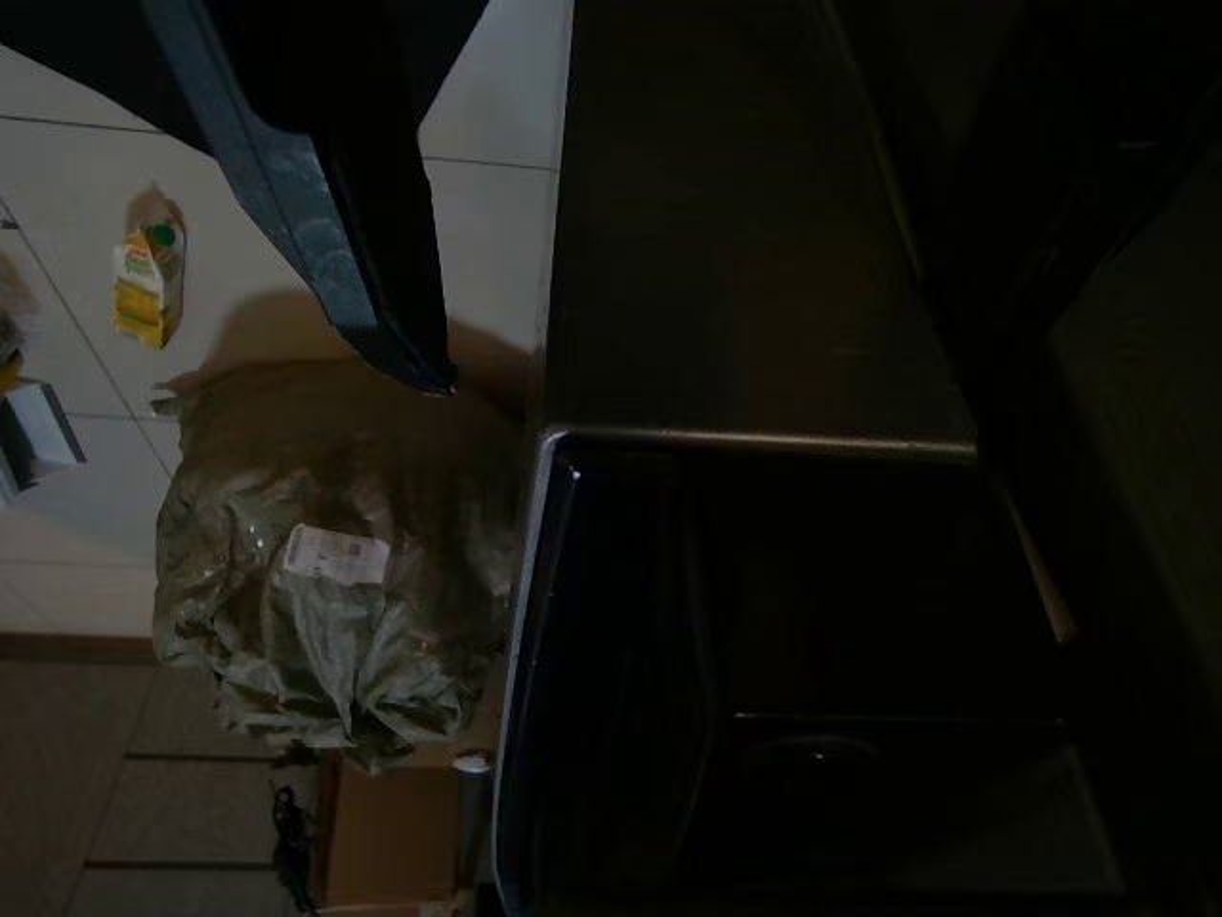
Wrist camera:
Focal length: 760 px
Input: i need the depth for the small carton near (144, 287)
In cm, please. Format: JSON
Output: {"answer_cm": 96.5}
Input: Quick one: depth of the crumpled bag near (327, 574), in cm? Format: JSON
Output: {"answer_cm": 95.1}
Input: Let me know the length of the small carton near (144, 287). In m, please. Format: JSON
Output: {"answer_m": 0.209}
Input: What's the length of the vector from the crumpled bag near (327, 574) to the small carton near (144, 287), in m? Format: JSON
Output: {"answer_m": 0.437}
